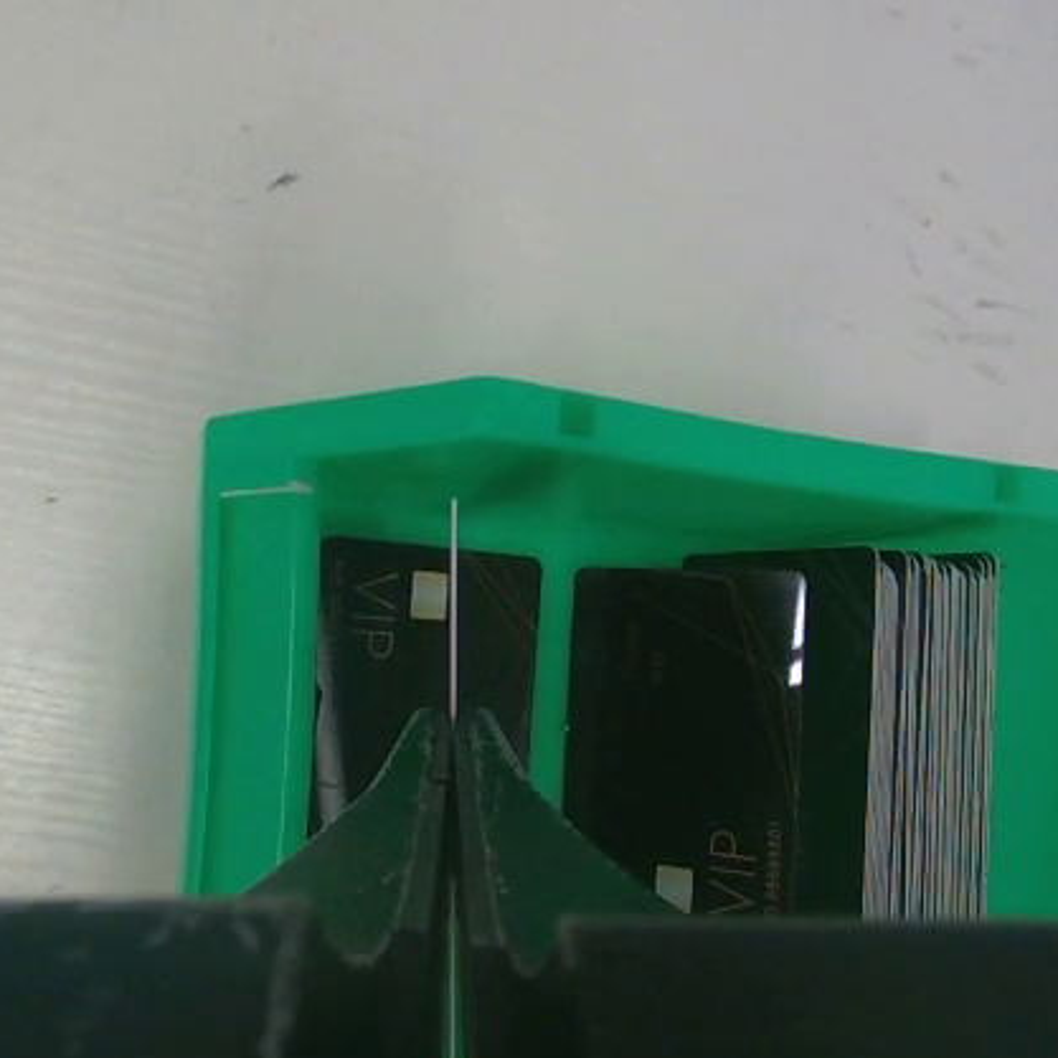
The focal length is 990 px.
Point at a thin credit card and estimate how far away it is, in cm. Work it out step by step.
Pixel: (688, 660)
Edges: (569, 736), (797, 745)
Size in pixels = sqrt((797 - 569)**2 + (745 - 736)**2) = 228 px
Actual size ~ 5.2 cm
Depth = focal length * actual size / size in pixels = 990 * 5.2 / 228 = 22.6 cm
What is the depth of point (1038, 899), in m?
0.202
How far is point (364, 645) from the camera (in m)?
0.225
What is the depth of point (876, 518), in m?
0.192
